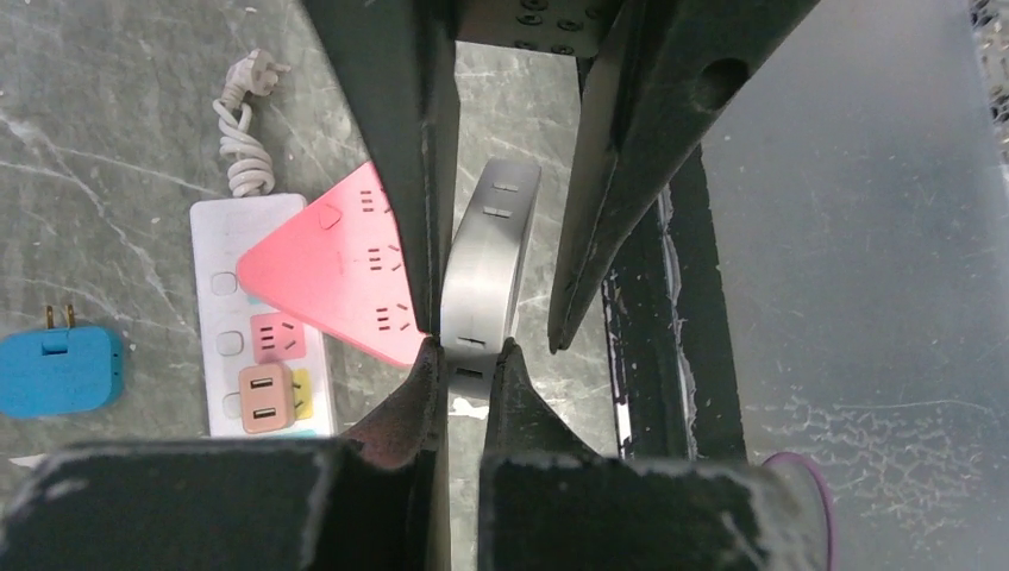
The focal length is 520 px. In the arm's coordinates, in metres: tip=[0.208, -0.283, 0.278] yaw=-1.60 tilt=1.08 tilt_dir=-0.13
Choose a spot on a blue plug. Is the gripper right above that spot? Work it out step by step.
Blue plug: at (61, 363)
Going straight down, the gripper lands at: (429, 371)
Error right in the image ≈ -0.244 m
Error up in the image ≈ 0.000 m
Image right, in the arm's axes = (cos(yaw), sin(yaw)) = (cos(-1.60), sin(-1.60)) = (-0.029, -1.000)
Image up, in the arm's axes = (-sin(yaw), cos(yaw)) = (1.000, -0.029)
Move = error right × image right + error up × image up = -0.244 × (-0.029, -1.000) + 0.000 × (1.000, -0.029) = (0.007, 0.244) m
Goal = tip + move = (0.208, -0.283) + (0.007, 0.244) = (0.215, -0.039) m
Distance to move = √(0.007² + 0.244²) = 0.244 m
Lined up (within 0.02 m)? 0.244 ≥ 0.02, so no
